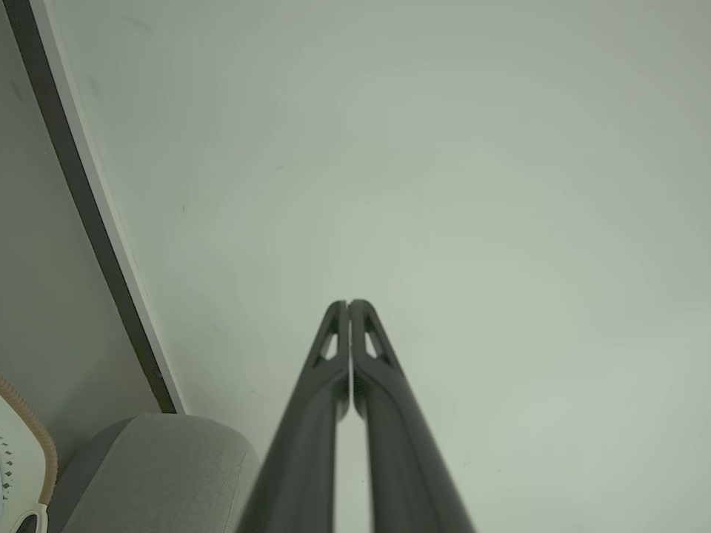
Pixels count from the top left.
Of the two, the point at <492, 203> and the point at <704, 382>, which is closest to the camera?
The point at <492, 203>

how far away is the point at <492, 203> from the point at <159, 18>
23.3 inches

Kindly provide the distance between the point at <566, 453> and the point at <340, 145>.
41.8 inches

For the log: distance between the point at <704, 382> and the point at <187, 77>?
51.0 inches

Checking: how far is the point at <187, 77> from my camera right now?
21.4 inches

